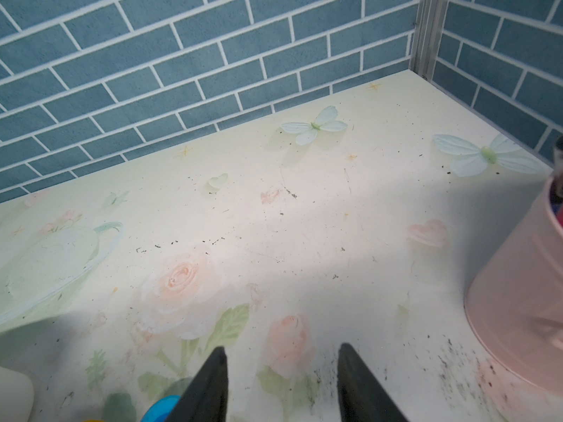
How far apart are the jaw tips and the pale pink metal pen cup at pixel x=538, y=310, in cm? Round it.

I estimate 15 centimeters.

